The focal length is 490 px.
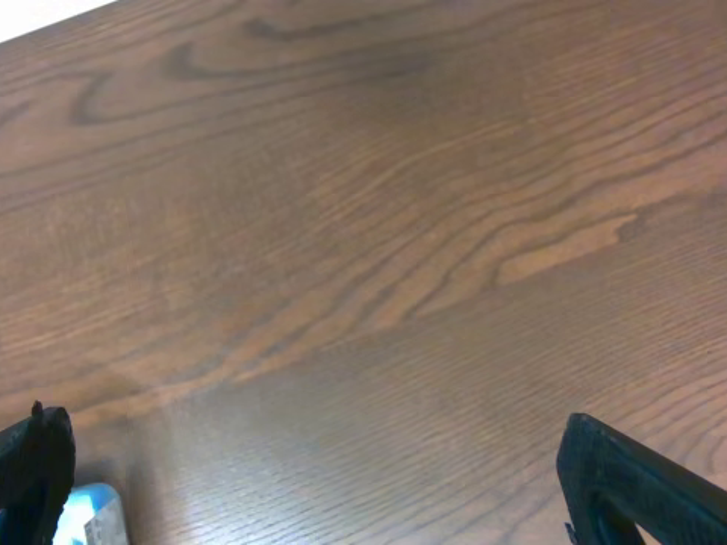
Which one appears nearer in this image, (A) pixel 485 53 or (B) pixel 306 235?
(B) pixel 306 235

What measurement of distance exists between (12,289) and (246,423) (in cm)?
22.2

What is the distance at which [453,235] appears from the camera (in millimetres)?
399

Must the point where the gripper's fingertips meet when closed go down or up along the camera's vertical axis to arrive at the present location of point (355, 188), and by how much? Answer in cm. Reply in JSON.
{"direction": "up", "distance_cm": 10.3}

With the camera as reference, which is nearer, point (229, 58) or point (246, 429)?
point (246, 429)

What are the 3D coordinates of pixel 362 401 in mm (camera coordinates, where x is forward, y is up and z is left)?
(378, -99, 1)

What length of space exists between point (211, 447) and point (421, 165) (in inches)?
10.93

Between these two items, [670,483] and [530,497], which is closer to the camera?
[670,483]

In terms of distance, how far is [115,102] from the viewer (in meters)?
0.401

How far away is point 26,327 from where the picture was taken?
37.1 centimetres

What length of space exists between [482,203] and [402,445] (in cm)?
19.9

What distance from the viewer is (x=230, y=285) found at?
1.261ft

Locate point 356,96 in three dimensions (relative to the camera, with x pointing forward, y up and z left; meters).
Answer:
(0.411, 0.148, 0.006)

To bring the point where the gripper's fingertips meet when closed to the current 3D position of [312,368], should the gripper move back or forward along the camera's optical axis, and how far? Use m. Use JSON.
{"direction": "forward", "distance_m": 0.285}

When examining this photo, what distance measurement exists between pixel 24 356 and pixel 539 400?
405mm

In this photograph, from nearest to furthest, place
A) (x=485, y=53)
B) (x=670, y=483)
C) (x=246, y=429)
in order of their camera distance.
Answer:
(x=670, y=483)
(x=246, y=429)
(x=485, y=53)

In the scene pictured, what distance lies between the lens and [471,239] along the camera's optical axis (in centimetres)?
39.9

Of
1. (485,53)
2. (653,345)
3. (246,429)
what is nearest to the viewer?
(246,429)

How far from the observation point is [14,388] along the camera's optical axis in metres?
0.364

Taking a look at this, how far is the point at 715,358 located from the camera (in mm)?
397

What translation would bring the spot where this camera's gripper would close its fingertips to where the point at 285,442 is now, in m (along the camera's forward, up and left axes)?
(0.276, -0.095, 0.050)

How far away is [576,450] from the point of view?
9.2 cm

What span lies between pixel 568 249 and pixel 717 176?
13.4cm

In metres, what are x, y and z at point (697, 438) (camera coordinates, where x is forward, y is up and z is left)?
(0.388, -0.123, -0.246)

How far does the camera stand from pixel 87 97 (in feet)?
1.313

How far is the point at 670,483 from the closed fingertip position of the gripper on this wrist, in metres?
0.057

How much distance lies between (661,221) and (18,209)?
0.523m
